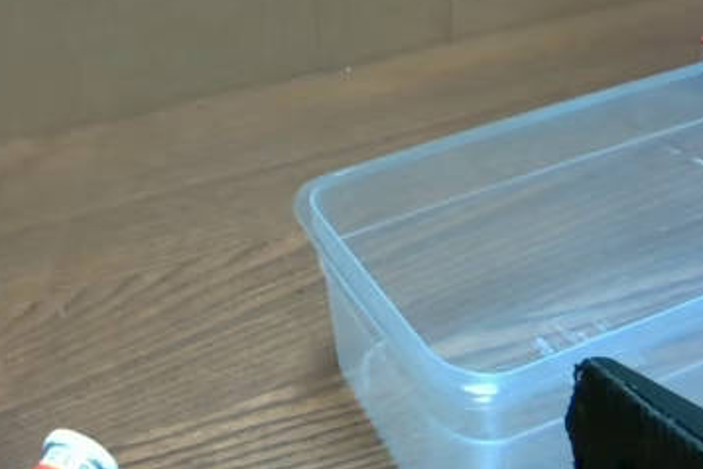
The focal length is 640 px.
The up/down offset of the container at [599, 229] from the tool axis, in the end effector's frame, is 12 centimeters down.
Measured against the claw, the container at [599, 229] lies right.
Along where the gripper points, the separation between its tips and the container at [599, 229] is 23 centimeters.
